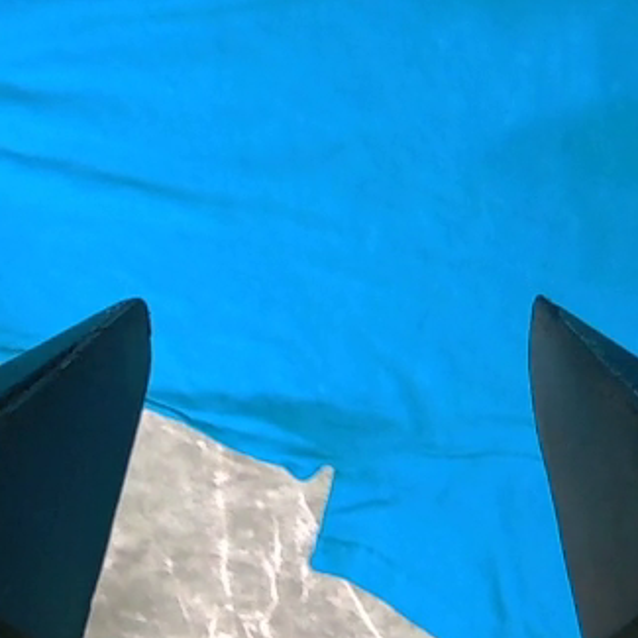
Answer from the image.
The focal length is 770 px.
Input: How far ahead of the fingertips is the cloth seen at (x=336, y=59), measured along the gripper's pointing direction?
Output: 108 mm
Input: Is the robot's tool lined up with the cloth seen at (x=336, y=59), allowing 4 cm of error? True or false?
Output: true
